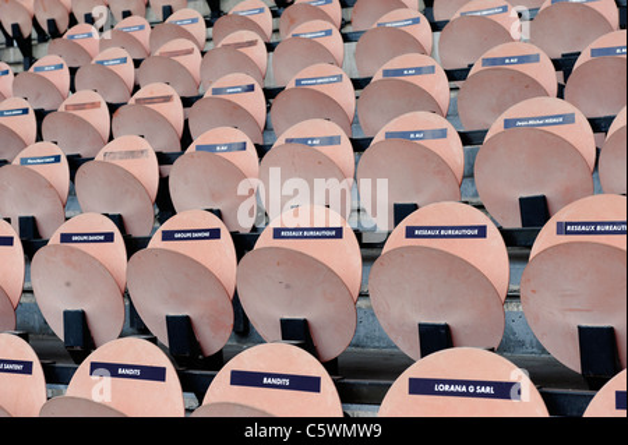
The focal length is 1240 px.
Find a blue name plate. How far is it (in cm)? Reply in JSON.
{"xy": [464, 388], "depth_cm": 318.6}
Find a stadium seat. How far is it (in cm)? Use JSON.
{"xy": [464, 388], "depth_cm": 318.6}
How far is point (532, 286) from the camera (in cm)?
358.7
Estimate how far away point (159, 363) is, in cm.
363.5
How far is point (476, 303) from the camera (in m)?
3.719
